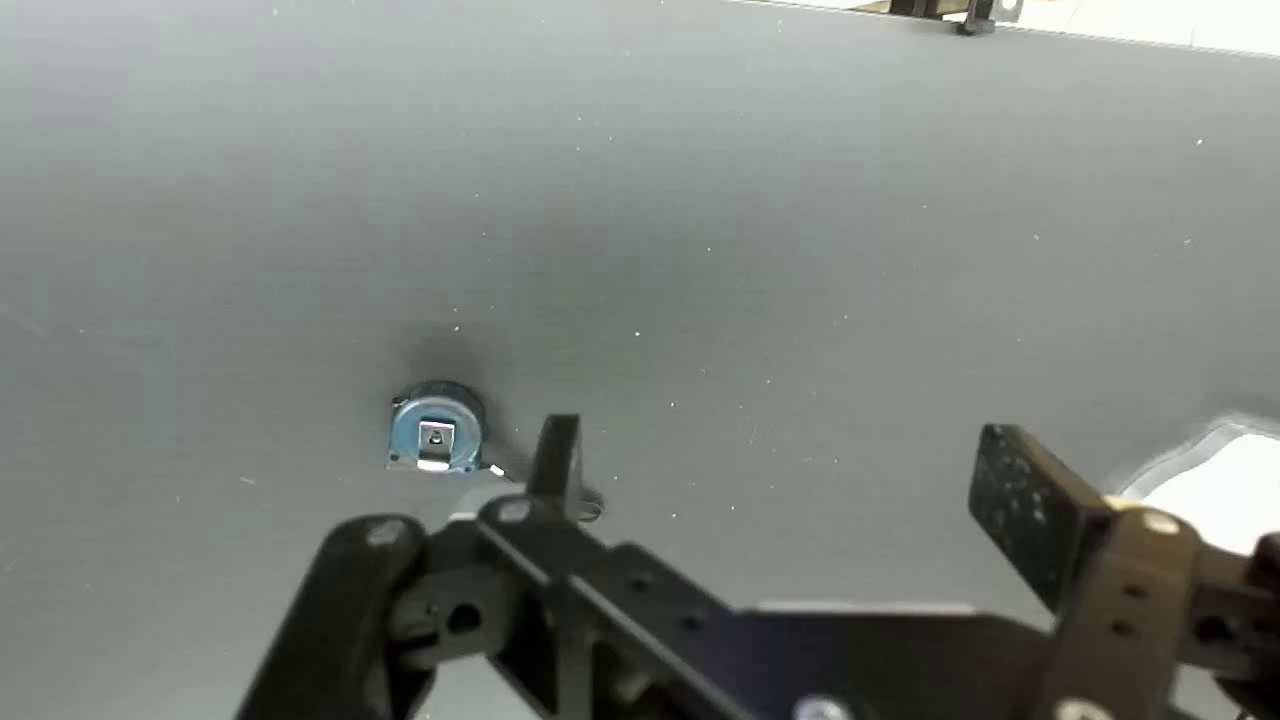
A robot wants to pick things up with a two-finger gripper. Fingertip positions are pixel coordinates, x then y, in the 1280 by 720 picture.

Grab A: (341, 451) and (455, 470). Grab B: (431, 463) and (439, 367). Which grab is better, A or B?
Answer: B

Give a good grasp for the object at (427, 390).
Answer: [[384, 412], [499, 425]]

